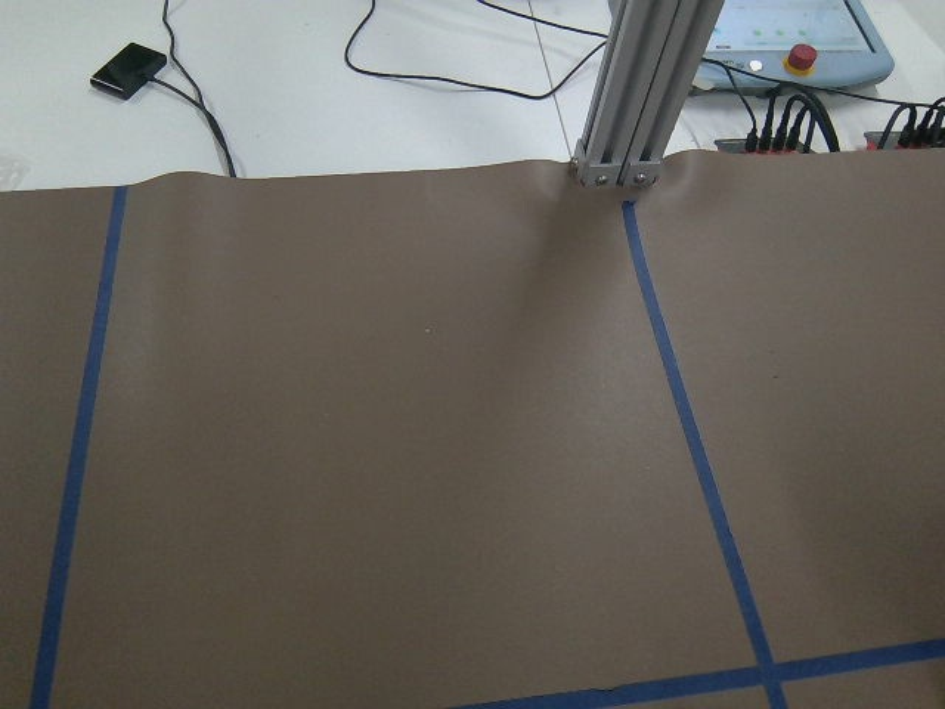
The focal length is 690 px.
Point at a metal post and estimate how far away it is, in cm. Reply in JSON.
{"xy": [657, 43], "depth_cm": 45.6}
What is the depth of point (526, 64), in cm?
80.3
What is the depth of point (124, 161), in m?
0.689
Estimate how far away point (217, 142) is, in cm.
71.1
